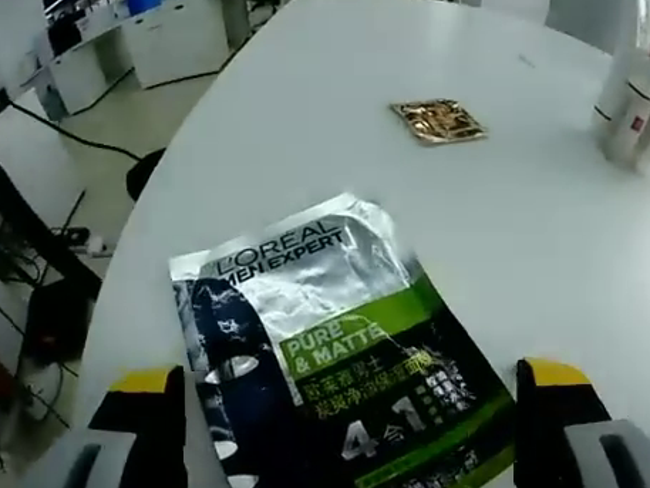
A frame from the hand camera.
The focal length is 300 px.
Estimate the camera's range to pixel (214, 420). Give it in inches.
Pixel (214, 420) sits about 4.0 inches away.

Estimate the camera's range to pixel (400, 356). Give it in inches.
Pixel (400, 356) sits about 4.4 inches away.

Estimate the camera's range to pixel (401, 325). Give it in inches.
Pixel (401, 325) sits about 4.7 inches away.

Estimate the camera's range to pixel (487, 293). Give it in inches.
Pixel (487, 293) sits about 5.0 inches away.

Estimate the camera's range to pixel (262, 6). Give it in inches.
Pixel (262, 6) sits about 102.7 inches away.

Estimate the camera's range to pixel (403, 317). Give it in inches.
Pixel (403, 317) sits about 4.8 inches away.

